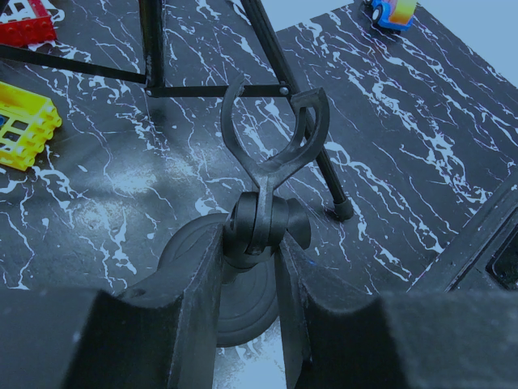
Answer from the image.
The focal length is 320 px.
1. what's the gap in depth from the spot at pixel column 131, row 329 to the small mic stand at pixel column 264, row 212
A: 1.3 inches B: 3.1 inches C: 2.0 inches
B: 3.1 inches
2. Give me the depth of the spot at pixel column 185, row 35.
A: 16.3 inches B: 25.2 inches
A: 16.3 inches
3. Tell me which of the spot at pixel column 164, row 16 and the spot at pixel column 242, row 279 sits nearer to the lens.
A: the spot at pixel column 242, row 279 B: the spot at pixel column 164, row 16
A: the spot at pixel column 242, row 279
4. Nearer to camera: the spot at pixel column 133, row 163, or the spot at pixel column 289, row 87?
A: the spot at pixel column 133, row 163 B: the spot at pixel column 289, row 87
B: the spot at pixel column 289, row 87
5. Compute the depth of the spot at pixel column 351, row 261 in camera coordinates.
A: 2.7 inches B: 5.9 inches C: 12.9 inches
C: 12.9 inches
